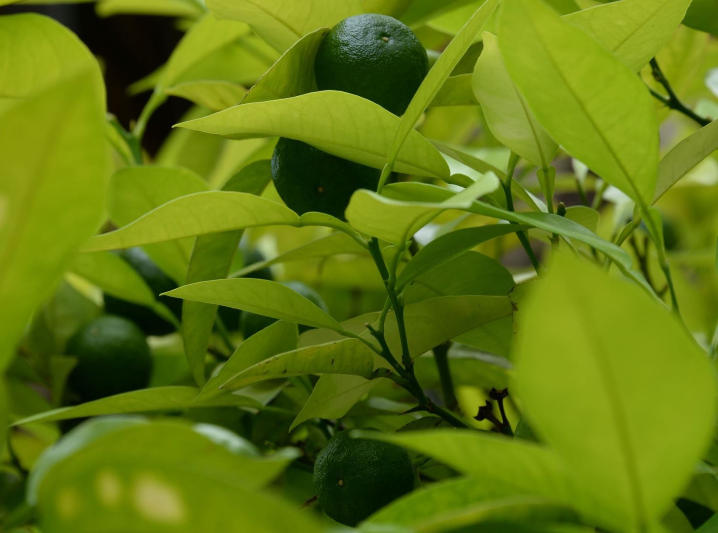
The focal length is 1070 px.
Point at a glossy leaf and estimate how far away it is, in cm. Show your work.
Pixel: (325, 138)
Edges: (179, 125), (442, 157)
Apparent size = √((442 − 179)² + (157 − 125)²) = 265 px
True size ≈ 8.2 cm
Depth = focal length × true size ÷ apparent size = 1070 × 8.2 ÷ 265 = 33.1 cm
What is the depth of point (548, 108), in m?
0.307
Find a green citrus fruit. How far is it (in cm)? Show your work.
Pixel: (372, 61)
Edges: (319, 48), (426, 72)
Apparent size = √((426 − 319)² + (72 − 48)²) = 110 px
True size ≈ 3.7 cm
Depth = focal length × true size ÷ apparent size = 1070 × 3.7 ÷ 110 = 36.0 cm
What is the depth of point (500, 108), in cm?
35.7
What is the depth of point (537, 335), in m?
0.232
